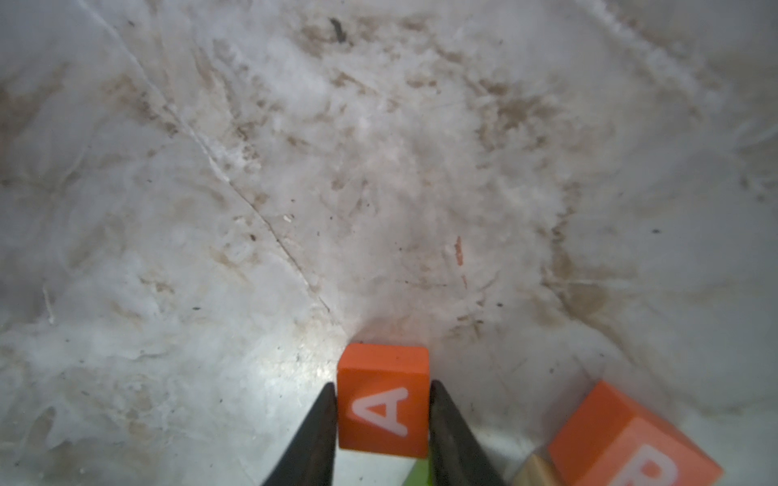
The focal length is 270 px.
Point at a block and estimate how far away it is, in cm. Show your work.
Pixel: (382, 373)
Endpoints: (337, 399), (428, 402)
Size in pixels = √((428 - 337)² + (402 - 399)²) = 91 px
Real size ≈ 2.9 cm
Distance = focal length × real size / size in pixels = 270 × 2.9 / 91 = 8.6 cm
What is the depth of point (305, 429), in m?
0.072
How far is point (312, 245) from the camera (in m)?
0.100
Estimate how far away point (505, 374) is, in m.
0.095
